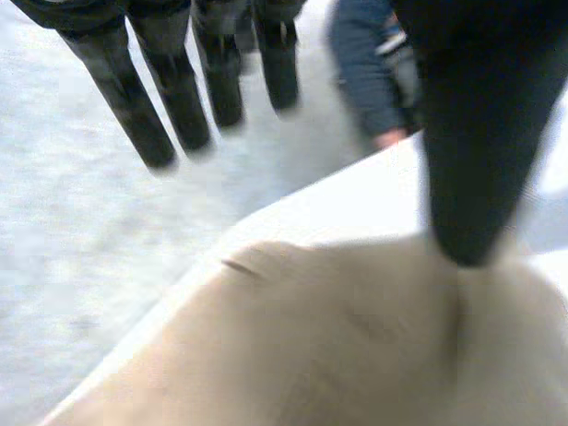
<question>I'd like to know the distance between point [21, 417] and point [17, 225]. Answer in centimetres. Return JSON.</question>
<answer>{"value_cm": 28.7}</answer>
<question>how far is it point [9, 285] to point [90, 83]
Answer in centimetres. Return JSON.</question>
<answer>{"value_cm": 44.1}</answer>
<question>Point [21, 417] is how far from the camera? Answer in centimetres. Return JSON.</question>
<answer>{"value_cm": 50.9}</answer>
<question>Could you estimate how far point [17, 225] is from the camera? Answer in centimetres. Return JSON.</question>
<answer>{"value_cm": 58.1}</answer>
<question>camera to point [9, 285] distance pls
Answer in centimetres. Return JSON.</question>
<answer>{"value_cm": 54.8}</answer>
